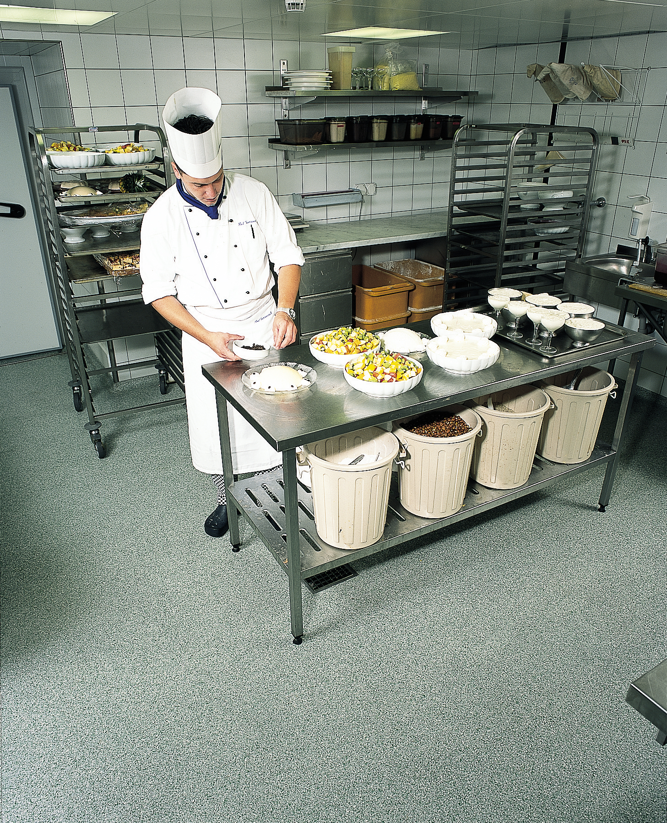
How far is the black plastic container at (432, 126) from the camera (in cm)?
475.8
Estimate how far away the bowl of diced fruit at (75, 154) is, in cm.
322.9
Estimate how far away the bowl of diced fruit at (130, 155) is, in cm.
339.6
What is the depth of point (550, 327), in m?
2.547
